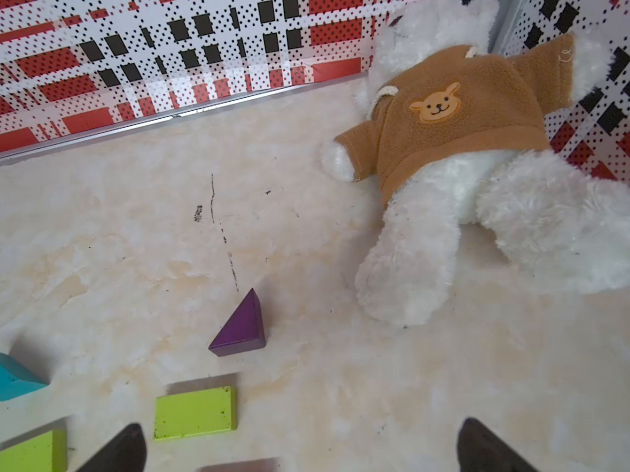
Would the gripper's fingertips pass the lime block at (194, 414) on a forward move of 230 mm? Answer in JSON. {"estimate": true}
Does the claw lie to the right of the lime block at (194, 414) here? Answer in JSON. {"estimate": true}
